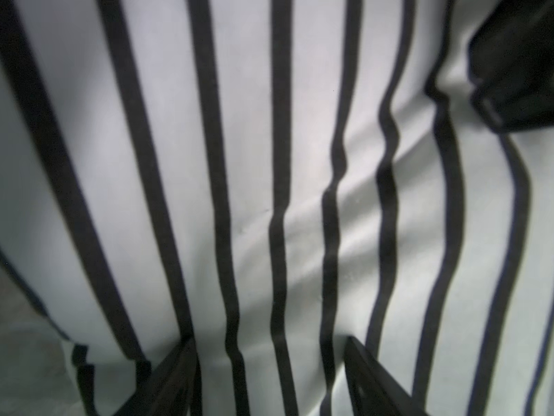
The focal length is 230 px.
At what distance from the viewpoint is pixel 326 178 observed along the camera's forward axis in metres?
0.081

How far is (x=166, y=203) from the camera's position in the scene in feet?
0.252

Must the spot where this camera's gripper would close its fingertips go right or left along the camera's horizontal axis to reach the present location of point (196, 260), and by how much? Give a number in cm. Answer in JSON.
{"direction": "left", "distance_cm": 2.6}

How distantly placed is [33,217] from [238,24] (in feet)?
0.267

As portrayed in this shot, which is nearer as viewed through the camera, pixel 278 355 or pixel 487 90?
pixel 487 90

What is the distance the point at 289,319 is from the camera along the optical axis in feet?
0.310

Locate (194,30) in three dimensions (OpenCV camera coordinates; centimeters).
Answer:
(-2.2, -4.4, 6.2)

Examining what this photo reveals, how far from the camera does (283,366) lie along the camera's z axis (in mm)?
98

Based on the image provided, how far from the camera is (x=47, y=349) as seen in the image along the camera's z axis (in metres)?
0.084

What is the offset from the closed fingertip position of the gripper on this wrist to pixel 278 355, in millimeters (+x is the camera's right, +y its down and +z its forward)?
(5, 5, 4)

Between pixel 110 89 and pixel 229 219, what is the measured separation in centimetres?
4.9

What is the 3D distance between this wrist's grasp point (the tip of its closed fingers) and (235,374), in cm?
1.9

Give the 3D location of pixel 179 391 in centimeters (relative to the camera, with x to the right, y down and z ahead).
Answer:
(-3.2, 5.6, 7.4)

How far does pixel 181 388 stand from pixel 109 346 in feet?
0.108

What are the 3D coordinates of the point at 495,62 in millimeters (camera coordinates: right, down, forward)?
(62, -38, 69)

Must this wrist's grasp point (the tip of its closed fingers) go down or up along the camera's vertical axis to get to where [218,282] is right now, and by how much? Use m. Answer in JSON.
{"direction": "up", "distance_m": 0.027}

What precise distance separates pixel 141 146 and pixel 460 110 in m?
0.100

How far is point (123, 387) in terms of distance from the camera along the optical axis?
8.8 centimetres

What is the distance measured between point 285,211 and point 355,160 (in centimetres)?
2.9

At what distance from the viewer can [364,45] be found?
6.9 centimetres

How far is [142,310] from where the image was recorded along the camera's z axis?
0.083 m

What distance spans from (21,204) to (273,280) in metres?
0.084

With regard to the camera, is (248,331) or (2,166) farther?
(248,331)

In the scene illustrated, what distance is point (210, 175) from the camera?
76mm

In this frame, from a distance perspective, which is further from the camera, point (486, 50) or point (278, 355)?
point (278, 355)
